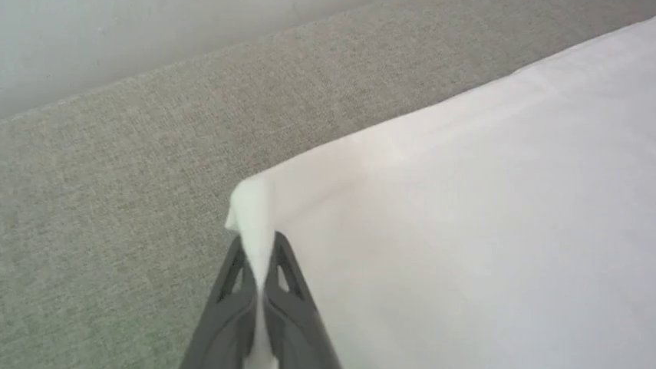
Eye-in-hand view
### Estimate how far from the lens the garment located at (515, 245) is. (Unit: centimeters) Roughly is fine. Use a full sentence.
From the lens, the garment located at (515, 245) is about 15 centimetres away.

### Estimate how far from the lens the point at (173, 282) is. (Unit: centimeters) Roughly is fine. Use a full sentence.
From the lens, the point at (173, 282) is about 12 centimetres away.

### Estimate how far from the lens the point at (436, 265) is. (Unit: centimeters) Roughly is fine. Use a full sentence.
From the lens, the point at (436, 265) is about 14 centimetres away.

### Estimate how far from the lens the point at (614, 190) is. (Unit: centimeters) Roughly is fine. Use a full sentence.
From the lens, the point at (614, 190) is about 17 centimetres away.

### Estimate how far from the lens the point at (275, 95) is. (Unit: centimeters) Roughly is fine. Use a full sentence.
From the lens, the point at (275, 95) is about 17 centimetres away.

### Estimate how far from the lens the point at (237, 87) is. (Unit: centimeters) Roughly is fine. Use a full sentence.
From the lens, the point at (237, 87) is about 17 centimetres away.

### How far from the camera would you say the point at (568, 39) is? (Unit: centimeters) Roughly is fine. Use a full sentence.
The distance from the camera to the point at (568, 39) is 23 centimetres.

